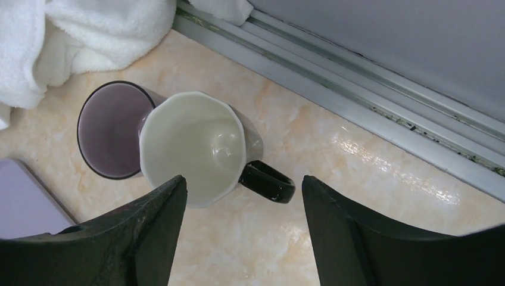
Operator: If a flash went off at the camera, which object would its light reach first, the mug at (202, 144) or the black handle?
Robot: the black handle
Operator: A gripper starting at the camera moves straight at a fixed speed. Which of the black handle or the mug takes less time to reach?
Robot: the black handle
